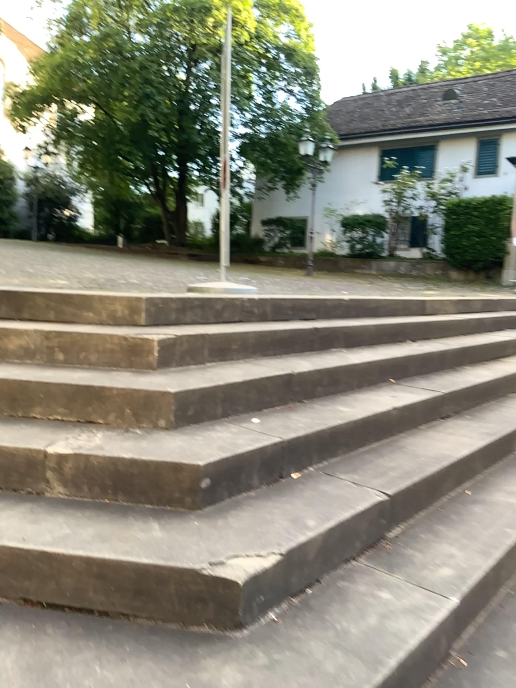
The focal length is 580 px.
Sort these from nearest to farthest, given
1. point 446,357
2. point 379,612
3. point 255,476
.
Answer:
point 379,612 → point 255,476 → point 446,357

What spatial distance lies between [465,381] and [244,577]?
2.62 meters

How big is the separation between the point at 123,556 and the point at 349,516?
27.0 inches

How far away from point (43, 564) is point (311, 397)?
150 centimetres

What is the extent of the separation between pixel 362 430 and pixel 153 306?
46.3 inches

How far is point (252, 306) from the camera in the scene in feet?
10.9

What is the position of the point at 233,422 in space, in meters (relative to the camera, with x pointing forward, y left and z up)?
(2.17, 0.09, -0.32)

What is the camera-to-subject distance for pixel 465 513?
7.28 ft

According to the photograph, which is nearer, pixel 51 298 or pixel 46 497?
pixel 46 497

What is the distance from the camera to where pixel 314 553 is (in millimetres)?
1624

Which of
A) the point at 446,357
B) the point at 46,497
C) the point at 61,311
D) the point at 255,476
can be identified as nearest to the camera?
the point at 46,497

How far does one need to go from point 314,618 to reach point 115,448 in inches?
30.5

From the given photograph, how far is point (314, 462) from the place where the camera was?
2.20m

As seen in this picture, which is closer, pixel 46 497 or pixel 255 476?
pixel 46 497

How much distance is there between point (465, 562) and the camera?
1.85 metres

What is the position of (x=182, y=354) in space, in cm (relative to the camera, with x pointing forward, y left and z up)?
(261, 34, -8)

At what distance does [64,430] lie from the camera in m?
1.92

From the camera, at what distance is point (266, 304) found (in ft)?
11.3

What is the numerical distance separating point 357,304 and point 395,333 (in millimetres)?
346

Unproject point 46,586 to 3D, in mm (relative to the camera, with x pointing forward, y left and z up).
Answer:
(1480, 543, -641)

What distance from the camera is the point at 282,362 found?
289cm

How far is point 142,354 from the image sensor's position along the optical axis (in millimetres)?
2459

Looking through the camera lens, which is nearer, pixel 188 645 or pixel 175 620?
pixel 188 645
